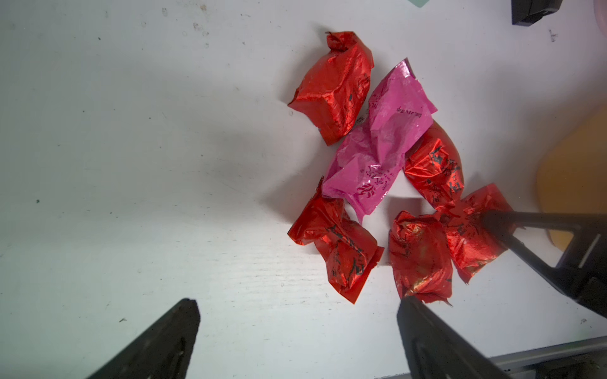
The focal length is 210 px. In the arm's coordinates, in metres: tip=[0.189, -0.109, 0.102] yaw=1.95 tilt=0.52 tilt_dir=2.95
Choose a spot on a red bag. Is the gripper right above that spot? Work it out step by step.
Red bag: pixel (421, 256)
Going straight down, the gripper lands at: (270, 245)
Offset right in the picture ≈ 0.131 m
Offset up in the picture ≈ -0.012 m
Picture right, in the arm's axes = (cos(yaw), sin(yaw)) = (cos(1.95), sin(1.95)) = (-0.370, 0.929)
Picture up, in the arm's axes = (-sin(yaw), cos(yaw)) = (-0.929, -0.370)
Move = offset right * picture right + offset up * picture up = 0.131 * (-0.370, 0.929) + (-0.012) * (-0.929, -0.370) = (-0.037, 0.126) m
Goal = tip + move = (0.189, -0.109) + (-0.037, 0.126) = (0.152, 0.017) m
Length of the move = sqrt((-0.037)^2 + 0.126^2) = 0.131 m
Lined up (within 0.02 m)? 0.131 >= 0.02, so no
